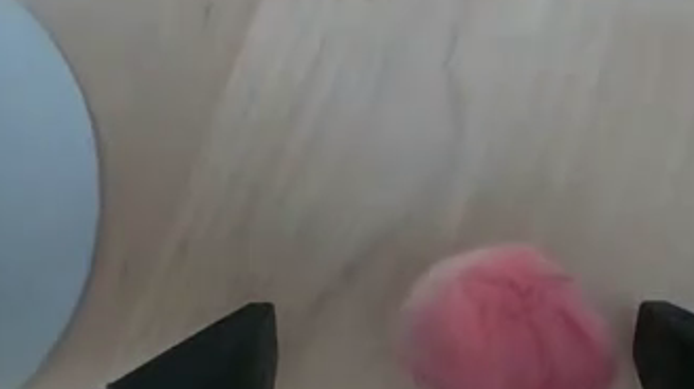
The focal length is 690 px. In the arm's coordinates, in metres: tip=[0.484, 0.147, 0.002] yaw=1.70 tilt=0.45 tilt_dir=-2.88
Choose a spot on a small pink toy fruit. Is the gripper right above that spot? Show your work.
Small pink toy fruit: pixel (508, 337)
Spot straight below the gripper: (464, 337)
Gap right in the image ≈ 0.007 m
Gap up in the image ≈ 0.000 m
Image right, in the arm's axes = (cos(yaw), sin(yaw)) = (cos(1.70), sin(1.70)) = (-0.129, 0.992)
Image up, in the arm's axes = (-sin(yaw), cos(yaw)) = (-0.992, -0.129)
Move = gap right * image right + gap up * image up = 0.007 * (-0.129, 0.992) + 0.000 * (-0.992, -0.129) = (-0.001, 0.007) m
New position = tip + move = (0.484, 0.147) + (-0.001, 0.007) = (0.483, 0.154) m
Distance to move = sqrt((-0.001)^2 + 0.007^2) = 0.007 m
Lined up (within 0.02 m)? 0.007 < 0.02, so yes
